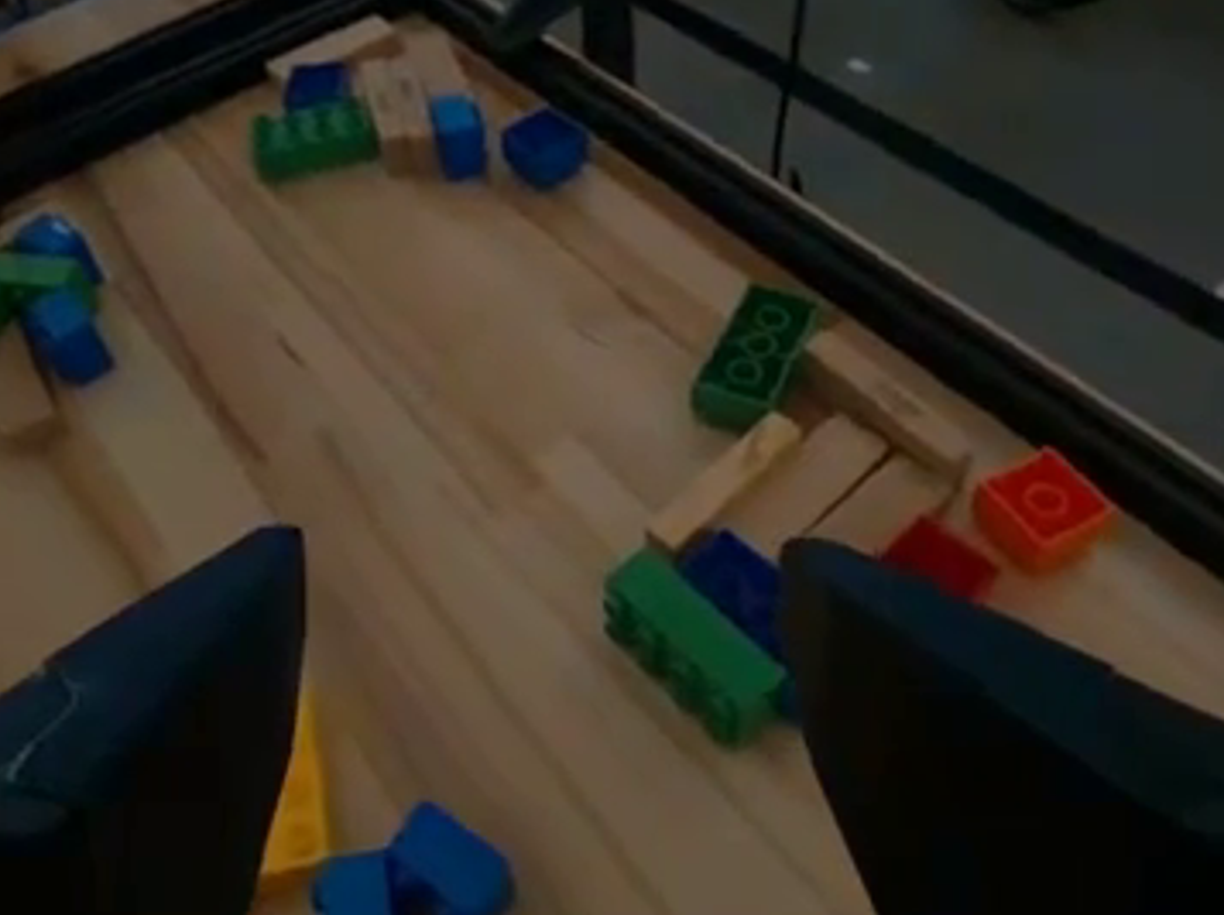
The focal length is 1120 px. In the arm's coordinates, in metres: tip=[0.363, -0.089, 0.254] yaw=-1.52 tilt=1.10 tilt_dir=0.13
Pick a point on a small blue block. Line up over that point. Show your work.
Small blue block: at (450, 872)
Spot straight below the gripper: below the image
Error right in the image ≈ -0.047 m
Error up in the image ≈ 0.052 m
Image right, in the arm's axes = (cos(yaw), sin(yaw)) = (cos(-1.52), sin(-1.52)) = (0.051, -0.999)
Image up, in the arm's axes = (-sin(yaw), cos(yaw)) = (0.999, 0.051)
Move = error right × image right + error up × image up = -0.047 × (0.051, -0.999) + 0.052 × (0.999, 0.051) = (0.050, 0.050) m
Goal = tip + move = (0.363, -0.089) + (0.050, 0.050) = (0.413, -0.039) m
Distance to move = √(0.050² + 0.050²) = 0.071 m
Lined up already (within 0.02 m)? 0.071 ≥ 0.02, so no
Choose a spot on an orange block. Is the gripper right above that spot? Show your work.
Orange block: at (1044, 512)
Spot straight below the gripper: below the image
Error right in the image ≈ 0.158 m
Error up in the image ≈ 0.166 m
Image right, in the arm's axes = (cos(yaw), sin(yaw)) = (cos(-1.52), sin(-1.52)) = (0.051, -0.999)
Image up, in the arm's axes = (-sin(yaw), cos(yaw)) = (0.999, 0.051)
Move = error right × image right + error up × image up = 0.158 × (0.051, -0.999) + 0.166 × (0.999, 0.051) = (0.174, -0.149) m
Goal = tip + move = (0.363, -0.089) + (0.174, -0.149) = (0.537, -0.238) m
Distance to move = √(0.174² + (-0.149)²) = 0.229 m
Lined up (within 0.02 m)? 0.229 ≥ 0.02, so no
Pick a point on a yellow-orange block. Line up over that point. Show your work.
Yellow-orange block: at (296, 844)
Spot straight below the gripper: below the image
Error right in the image ≈ -0.097 m
Error up in the image ≈ 0.066 m
Image right, in the arm's axes = (cos(yaw), sin(yaw)) = (cos(-1.52), sin(-1.52)) = (0.051, -0.999)
Image up, in the arm's axes = (-sin(yaw), cos(yaw)) = (0.999, 0.051)
Move = error right × image right + error up × image up = -0.097 × (0.051, -0.999) + 0.066 × (0.999, 0.051) = (0.061, 0.100) m
Goal = tip + move = (0.363, -0.089) + (0.061, 0.100) = (0.424, 0.011) m
Distance to move = √(0.061² + 0.100²) = 0.117 m
Lined up already (within 0.02 m)? 0.117 ≥ 0.02, so no
